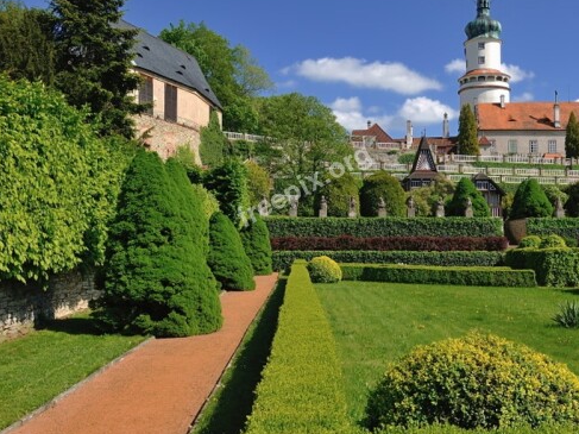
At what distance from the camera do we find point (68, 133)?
13.4 m

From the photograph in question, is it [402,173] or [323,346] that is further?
[402,173]

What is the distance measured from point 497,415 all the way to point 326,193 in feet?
120

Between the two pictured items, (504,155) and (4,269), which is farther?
(504,155)

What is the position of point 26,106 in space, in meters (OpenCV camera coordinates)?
(-5.11, -2.16, 11.67)

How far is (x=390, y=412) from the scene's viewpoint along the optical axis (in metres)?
4.30

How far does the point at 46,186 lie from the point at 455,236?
24.8 metres

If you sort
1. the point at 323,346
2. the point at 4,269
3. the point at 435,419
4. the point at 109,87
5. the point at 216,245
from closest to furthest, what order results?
the point at 435,419 < the point at 323,346 < the point at 4,269 < the point at 216,245 < the point at 109,87

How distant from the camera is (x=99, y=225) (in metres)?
14.0

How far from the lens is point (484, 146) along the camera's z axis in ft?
239

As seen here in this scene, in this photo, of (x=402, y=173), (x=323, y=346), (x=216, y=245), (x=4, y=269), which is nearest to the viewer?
(x=323, y=346)

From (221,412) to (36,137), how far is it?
757 centimetres

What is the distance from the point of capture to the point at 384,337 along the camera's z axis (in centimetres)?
1031

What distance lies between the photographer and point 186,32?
6176 centimetres

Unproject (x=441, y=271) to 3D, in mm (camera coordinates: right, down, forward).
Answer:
(6002, 2154, 22080)

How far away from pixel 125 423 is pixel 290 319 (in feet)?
9.55

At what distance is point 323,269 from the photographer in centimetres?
2227

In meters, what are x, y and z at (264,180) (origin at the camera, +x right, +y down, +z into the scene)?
(-1.84, -2.82, 44.14)

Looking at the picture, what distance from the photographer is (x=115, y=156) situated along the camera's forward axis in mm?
15869

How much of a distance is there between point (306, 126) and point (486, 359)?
44.8 metres

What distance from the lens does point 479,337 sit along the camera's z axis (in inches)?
186

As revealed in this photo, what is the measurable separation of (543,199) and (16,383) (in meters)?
38.9

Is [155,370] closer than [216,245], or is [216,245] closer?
[155,370]
